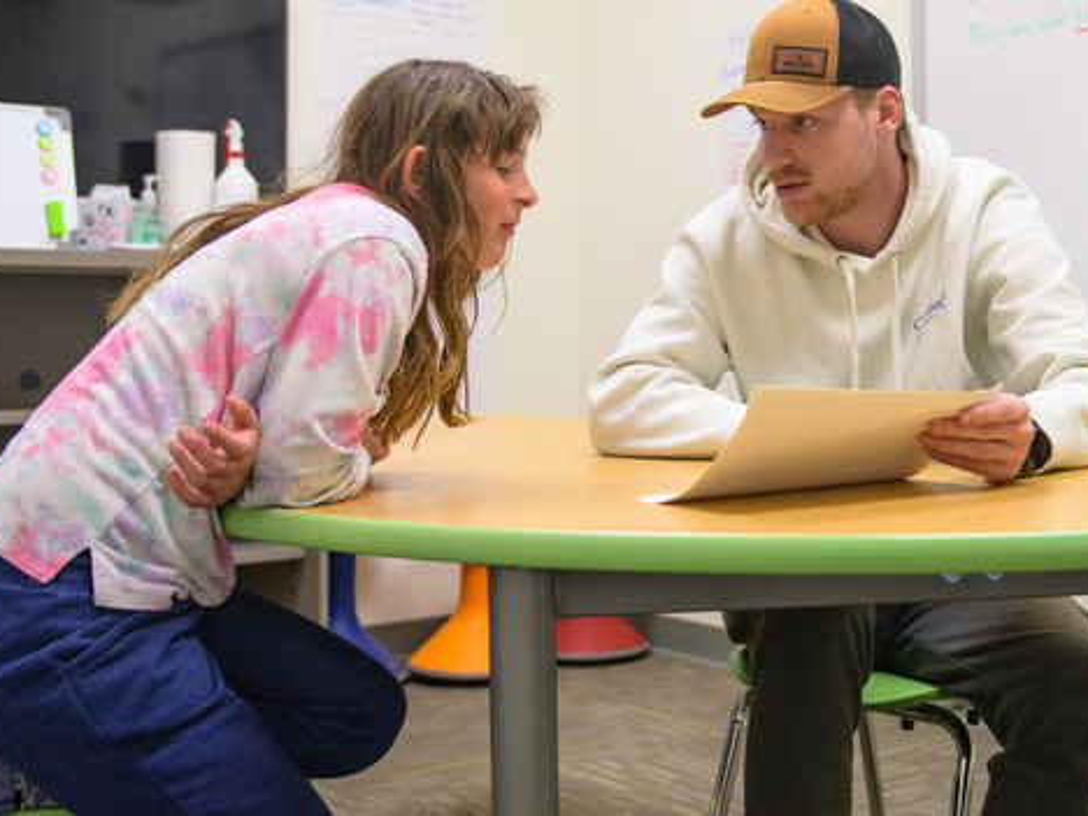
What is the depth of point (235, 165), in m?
3.253
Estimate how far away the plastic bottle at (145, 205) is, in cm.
317.6
